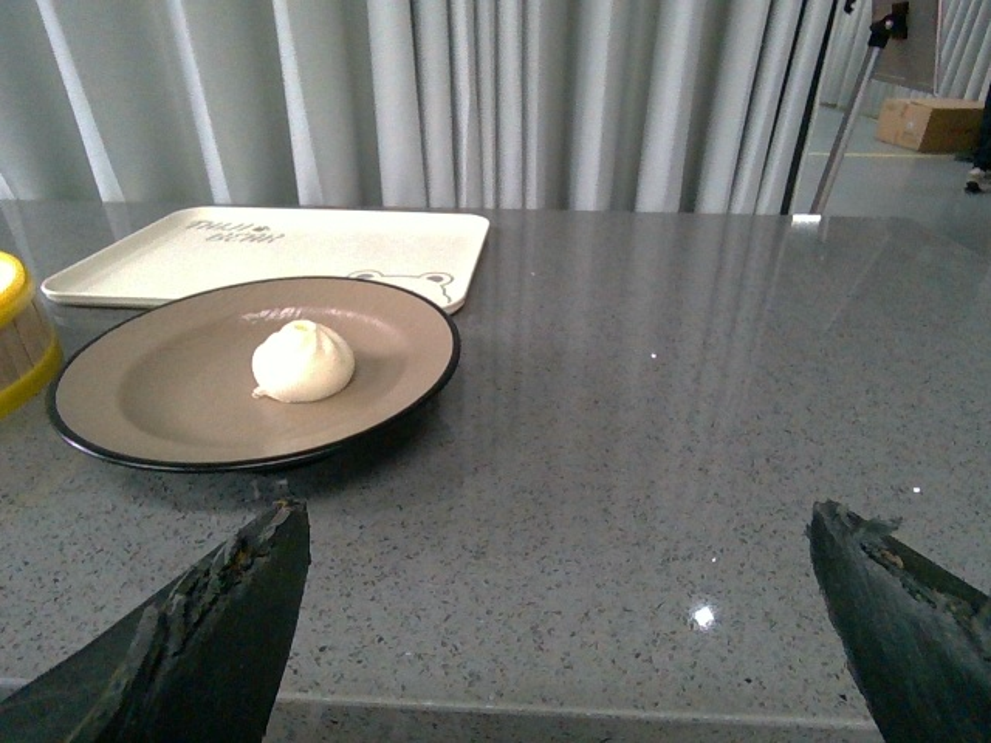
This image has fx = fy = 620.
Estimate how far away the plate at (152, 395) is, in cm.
31.8
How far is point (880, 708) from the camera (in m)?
0.084
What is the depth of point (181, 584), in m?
0.076
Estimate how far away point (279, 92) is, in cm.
77.5
